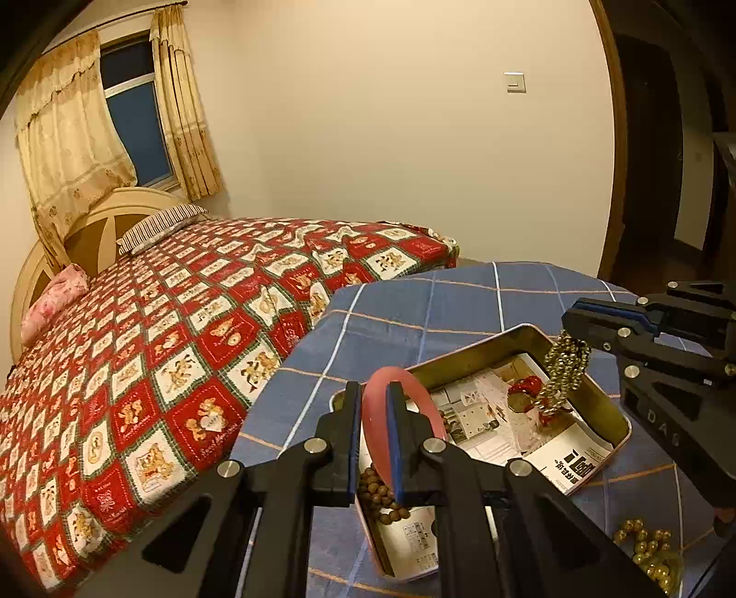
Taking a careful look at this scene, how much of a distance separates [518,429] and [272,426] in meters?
0.222

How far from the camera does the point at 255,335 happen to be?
0.365 m

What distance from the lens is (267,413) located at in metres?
0.255

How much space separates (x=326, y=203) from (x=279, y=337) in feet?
5.796

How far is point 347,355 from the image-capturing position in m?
0.305

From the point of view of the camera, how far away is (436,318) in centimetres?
33.7

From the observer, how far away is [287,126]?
165.8cm

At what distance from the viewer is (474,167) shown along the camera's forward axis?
1161 mm

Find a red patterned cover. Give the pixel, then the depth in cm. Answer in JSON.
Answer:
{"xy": [161, 345], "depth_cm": 37.4}

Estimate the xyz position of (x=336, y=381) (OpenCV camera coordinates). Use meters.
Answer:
(-0.035, 0.065, 0.280)

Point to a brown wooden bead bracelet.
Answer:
(377, 492)

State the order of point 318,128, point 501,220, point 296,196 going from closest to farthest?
point 501,220
point 318,128
point 296,196

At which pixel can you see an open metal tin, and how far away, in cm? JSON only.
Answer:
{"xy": [465, 361], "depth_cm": 24.6}

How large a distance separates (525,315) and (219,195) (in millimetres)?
2324

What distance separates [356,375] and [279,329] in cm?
14.5

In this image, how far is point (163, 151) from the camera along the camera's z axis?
1.408m

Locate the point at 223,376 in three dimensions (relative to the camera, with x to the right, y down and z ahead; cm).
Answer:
(-18.6, 7.4, 31.7)

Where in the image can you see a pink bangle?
(414, 396)

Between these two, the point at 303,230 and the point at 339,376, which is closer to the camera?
the point at 339,376

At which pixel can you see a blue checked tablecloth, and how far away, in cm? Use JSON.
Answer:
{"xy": [414, 299], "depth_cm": 36.0}

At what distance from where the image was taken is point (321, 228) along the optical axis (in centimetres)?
72.8

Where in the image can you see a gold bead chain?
[561,377]

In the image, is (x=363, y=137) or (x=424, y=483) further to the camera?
(x=363, y=137)
